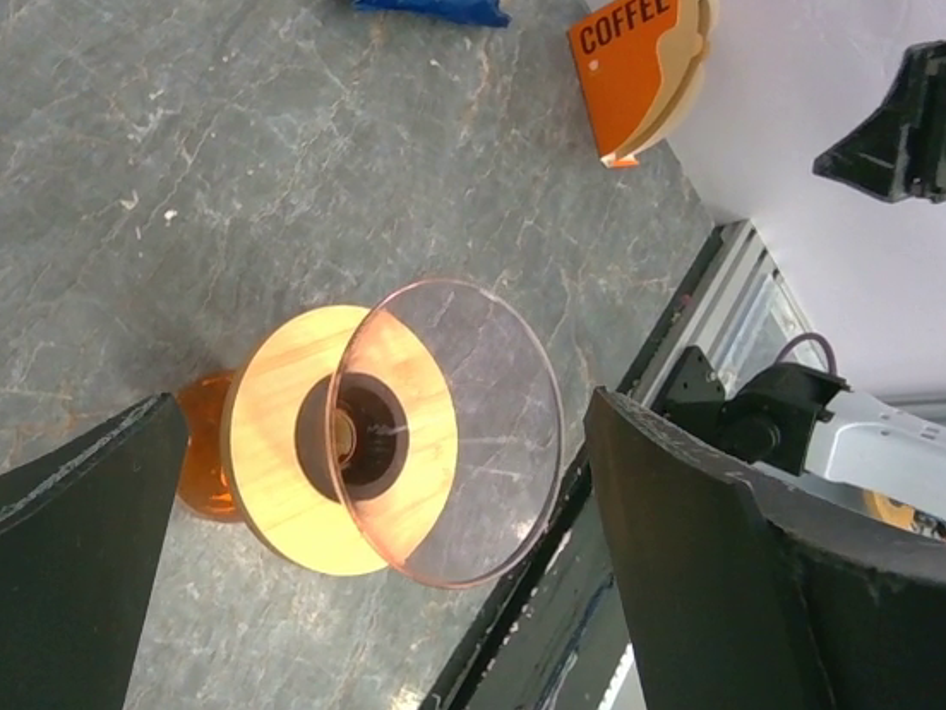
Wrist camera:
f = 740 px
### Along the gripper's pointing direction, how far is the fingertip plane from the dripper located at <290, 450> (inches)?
3.0 inches.

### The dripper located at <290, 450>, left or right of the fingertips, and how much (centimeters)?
Left: 4.1 centimeters.

